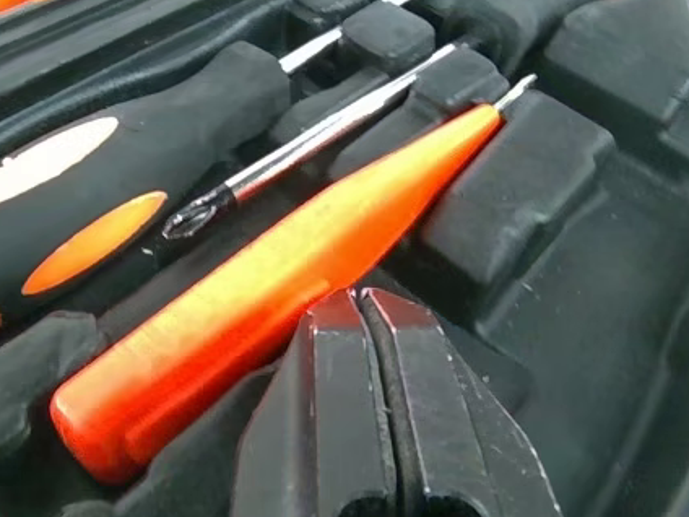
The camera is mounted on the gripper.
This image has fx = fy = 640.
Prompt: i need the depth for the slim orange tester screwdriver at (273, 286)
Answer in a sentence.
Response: From the viewpoint of this photo, the slim orange tester screwdriver at (273, 286) is 99 mm away.

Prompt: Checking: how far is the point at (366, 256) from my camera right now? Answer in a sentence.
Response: Relative to the camera, the point at (366, 256) sits at a depth of 113 mm.

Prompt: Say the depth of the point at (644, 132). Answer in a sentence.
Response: The camera sees the point at (644, 132) at a depth of 152 mm.

